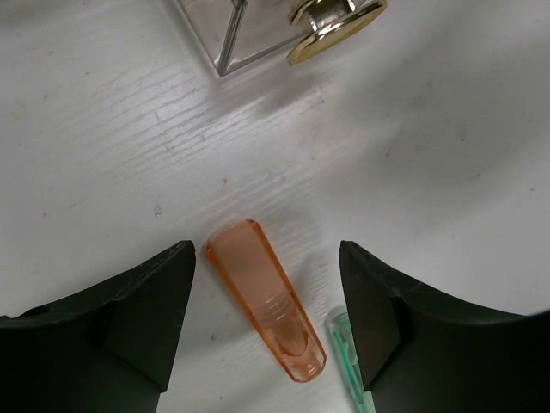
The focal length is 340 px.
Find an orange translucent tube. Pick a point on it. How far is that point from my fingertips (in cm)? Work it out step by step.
Where the fingertips would meet: at (264, 248), depth ≈ 14.9 cm
Orange translucent tube: at (241, 254), depth ≈ 15.4 cm
Ahead = object depth − fingertip depth = 15.4 − 14.9 = 0.5 cm
Right of the fingertips ≈ -1.0 cm
Down from the fingertips ≈ 0.3 cm
Total distance = √(ahead² + right² + down²) = √(0.5² + (-1.0)² + 0.3²) = 1.2 cm
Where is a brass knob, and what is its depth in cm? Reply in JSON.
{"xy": [329, 21], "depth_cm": 11.6}
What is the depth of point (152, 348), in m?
0.10
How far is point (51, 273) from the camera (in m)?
0.14
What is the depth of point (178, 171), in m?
0.15
